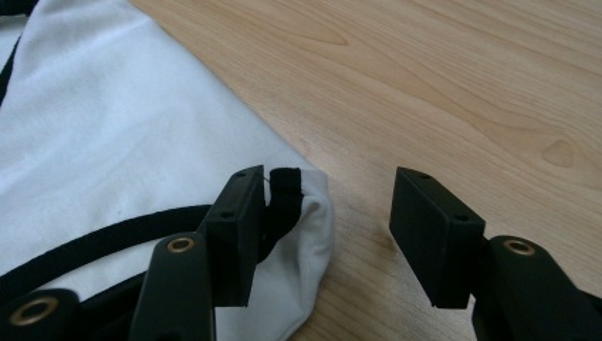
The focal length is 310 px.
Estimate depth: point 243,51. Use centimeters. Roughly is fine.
15 centimeters
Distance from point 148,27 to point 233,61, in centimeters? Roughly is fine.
4 centimeters
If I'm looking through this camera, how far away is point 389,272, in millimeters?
107 millimeters
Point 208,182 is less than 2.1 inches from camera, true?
nope
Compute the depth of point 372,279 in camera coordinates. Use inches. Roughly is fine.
4 inches
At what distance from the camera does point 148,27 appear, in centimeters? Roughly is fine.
13 centimeters
